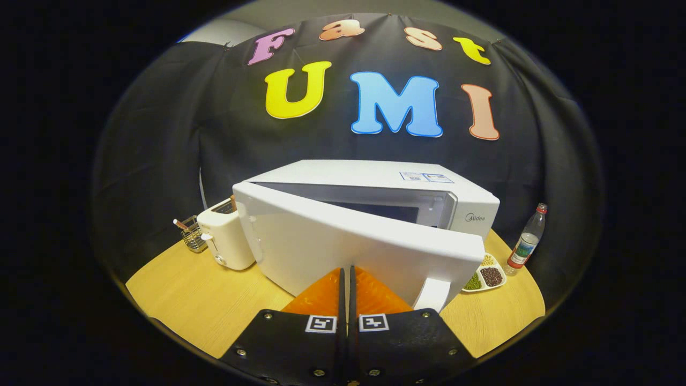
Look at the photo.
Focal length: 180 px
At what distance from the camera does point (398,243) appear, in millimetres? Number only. 112
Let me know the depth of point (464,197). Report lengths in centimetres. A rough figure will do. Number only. 17
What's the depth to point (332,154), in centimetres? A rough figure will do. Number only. 66
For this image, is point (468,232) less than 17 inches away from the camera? Yes
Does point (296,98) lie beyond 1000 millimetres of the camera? No
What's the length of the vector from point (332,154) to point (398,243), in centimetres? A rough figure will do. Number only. 60
